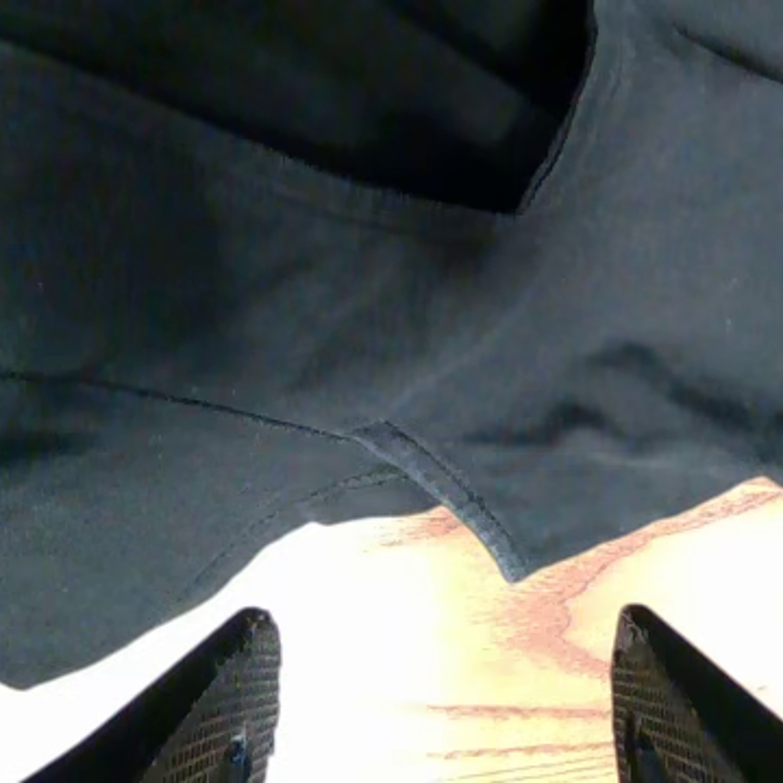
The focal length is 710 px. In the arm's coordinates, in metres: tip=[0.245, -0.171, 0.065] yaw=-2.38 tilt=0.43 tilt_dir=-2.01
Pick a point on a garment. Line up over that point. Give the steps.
Garment: pixel (144, 333)
Where the gripper would land: (302, 454)
Error right in the picture ≈ -0.030 m
Error up in the picture ≈ 0.029 m
Picture right, in the arm's axes = (cos(yaw), sin(yaw)) = (cos(-2.38), sin(-2.38)) = (-0.724, -0.690)
Picture up, in the arm's axes = (-sin(yaw), cos(yaw)) = (0.690, -0.724)
Move = error right * picture right + error up * picture up = -0.030 * (-0.724, -0.690) + 0.029 * (0.690, -0.724) = (0.042, 0.000) m
New position = tip + move = (0.245, -0.171) + (0.042, 0.000) = (0.287, -0.171) m
Distance to move = sqrt(0.042^2 + 0.000^2) = 0.042 m
Lined up to begin with (within 0.02 m)? 0.042 >= 0.02, so no
